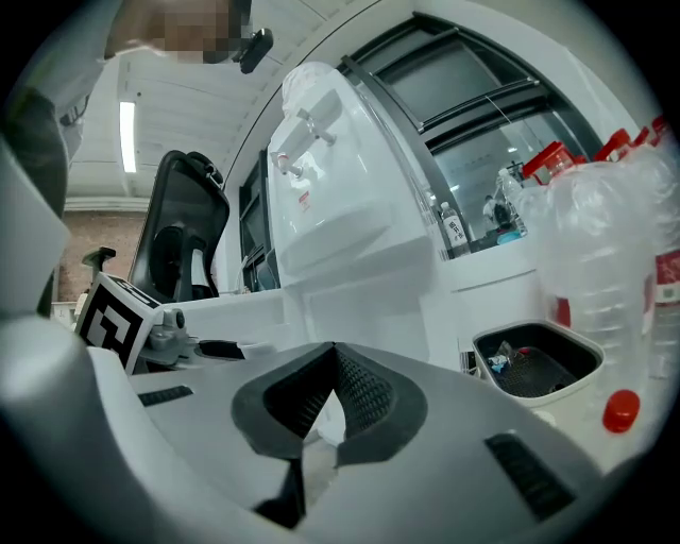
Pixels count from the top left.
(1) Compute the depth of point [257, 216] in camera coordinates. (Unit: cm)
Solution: That's 218cm.
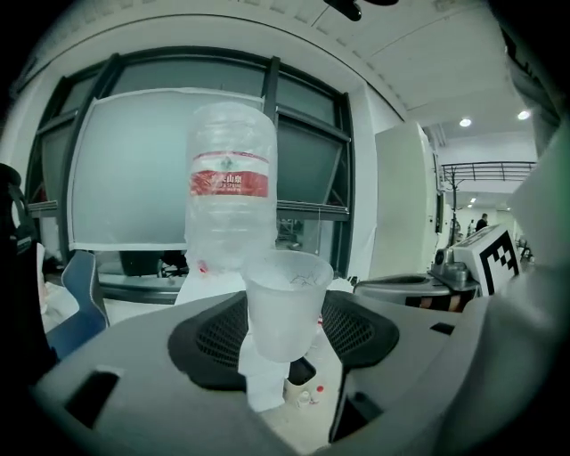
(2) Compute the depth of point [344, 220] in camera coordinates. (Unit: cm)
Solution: That's 128cm.
